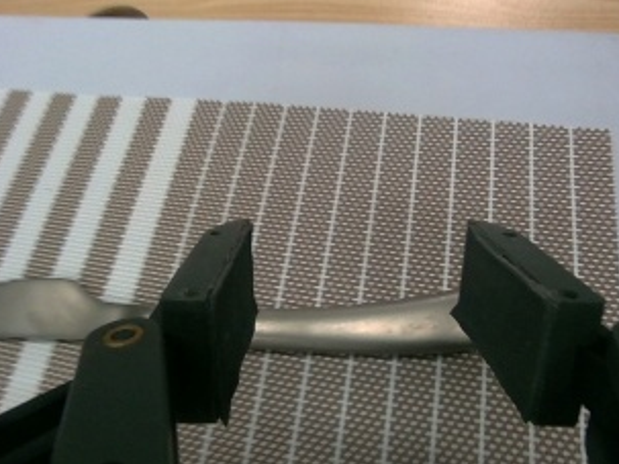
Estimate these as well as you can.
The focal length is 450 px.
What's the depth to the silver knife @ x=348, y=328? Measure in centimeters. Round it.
13 cm
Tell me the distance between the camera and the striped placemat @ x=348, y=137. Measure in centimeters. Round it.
16 cm
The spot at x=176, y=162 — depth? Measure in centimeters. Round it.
17 cm
